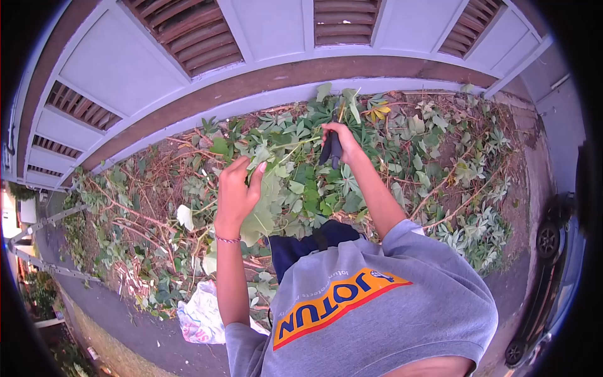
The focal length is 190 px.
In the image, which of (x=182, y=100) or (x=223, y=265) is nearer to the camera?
(x=223, y=265)

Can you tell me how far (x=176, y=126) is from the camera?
1.35 m

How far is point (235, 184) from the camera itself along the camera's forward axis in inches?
11.80

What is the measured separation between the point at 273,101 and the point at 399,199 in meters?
1.22

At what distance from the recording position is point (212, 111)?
1.34 meters

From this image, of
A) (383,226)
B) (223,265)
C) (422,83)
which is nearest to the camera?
(223,265)

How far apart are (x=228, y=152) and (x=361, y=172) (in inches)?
48.09

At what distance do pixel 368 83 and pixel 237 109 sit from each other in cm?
105.9

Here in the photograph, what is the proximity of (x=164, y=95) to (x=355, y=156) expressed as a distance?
123.8 cm

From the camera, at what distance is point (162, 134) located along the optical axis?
142.4cm

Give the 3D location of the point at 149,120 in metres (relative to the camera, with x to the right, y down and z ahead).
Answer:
(-1.173, -0.554, 1.134)

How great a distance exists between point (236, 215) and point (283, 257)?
1.149 ft

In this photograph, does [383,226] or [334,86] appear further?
[334,86]

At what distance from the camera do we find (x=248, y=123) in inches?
59.12

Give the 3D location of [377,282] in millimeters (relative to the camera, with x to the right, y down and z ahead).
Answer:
(114, 130, 231)

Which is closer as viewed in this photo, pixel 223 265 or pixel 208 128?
pixel 223 265

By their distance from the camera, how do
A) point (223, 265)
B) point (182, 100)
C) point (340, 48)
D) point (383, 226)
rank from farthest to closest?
point (182, 100), point (340, 48), point (383, 226), point (223, 265)

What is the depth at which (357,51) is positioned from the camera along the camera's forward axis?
3.031 ft

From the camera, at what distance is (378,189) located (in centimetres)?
40.2

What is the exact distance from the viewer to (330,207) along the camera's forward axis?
4.574 ft

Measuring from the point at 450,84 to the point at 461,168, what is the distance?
87.6cm

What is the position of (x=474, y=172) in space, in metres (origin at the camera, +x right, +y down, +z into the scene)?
(1.494, -0.144, 1.096)

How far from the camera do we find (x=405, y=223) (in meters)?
0.36
